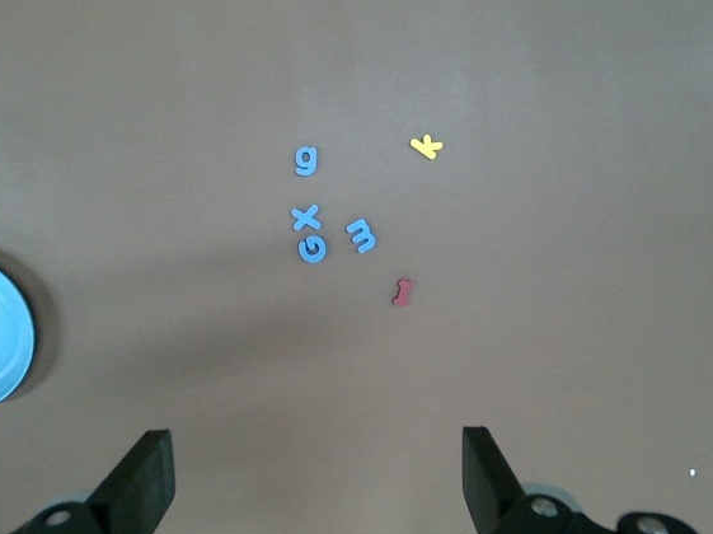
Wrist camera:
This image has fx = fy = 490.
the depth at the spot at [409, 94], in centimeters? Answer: 55.6 centimeters
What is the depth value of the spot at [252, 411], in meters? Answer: 0.617 meters
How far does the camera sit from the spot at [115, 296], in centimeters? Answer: 58.1 centimeters
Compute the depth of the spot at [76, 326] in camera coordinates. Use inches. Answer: 23.0 inches
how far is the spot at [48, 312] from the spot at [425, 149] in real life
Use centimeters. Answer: 48.5 centimeters
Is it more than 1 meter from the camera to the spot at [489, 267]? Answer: no
